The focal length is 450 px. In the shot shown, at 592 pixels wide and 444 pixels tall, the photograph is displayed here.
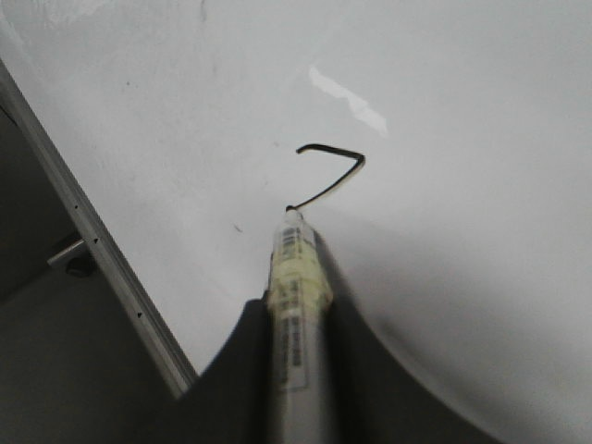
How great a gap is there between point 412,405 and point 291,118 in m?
0.128

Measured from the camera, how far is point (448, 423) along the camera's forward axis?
65mm

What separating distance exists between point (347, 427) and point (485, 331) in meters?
0.072

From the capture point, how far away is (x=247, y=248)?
0.640 ft

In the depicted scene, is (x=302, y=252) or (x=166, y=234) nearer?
(x=302, y=252)

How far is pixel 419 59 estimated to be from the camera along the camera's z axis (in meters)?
0.144

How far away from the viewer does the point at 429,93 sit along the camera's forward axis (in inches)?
5.61

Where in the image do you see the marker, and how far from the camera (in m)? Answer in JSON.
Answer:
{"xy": [296, 305], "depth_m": 0.099}

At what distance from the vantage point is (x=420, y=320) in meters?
0.148

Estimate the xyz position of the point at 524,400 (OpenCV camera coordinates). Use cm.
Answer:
(6.4, 5.3, 12.9)

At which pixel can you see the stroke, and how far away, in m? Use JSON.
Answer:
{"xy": [359, 161], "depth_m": 0.159}

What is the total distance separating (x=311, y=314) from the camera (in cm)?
9.9

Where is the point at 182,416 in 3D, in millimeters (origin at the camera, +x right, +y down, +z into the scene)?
(-17, 30, 68)

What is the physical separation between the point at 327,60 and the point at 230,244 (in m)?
0.088

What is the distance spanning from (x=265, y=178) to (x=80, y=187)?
0.158 m

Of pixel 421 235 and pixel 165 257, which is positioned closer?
pixel 421 235

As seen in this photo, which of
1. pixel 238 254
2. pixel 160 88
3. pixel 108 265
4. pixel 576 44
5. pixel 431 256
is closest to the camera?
pixel 576 44

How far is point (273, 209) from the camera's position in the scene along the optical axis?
185mm

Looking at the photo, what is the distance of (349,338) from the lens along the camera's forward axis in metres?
0.093
